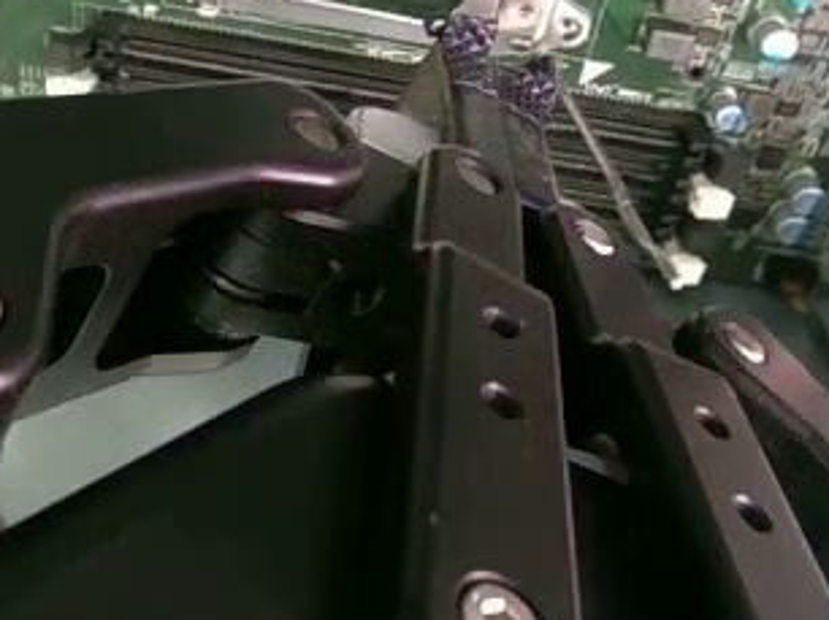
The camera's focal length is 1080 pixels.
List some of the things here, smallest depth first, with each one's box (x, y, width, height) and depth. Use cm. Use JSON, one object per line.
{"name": "cylindrical capacitor", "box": [750, 16, 49, 46], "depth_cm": 23.3}
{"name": "cylindrical capacitor", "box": [704, 87, 46, 48], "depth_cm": 24.3}
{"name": "black RAM slot", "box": [62, 14, 645, 216], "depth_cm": 25.4}
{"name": "cylindrical capacitor", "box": [780, 168, 46, 49], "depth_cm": 25.6}

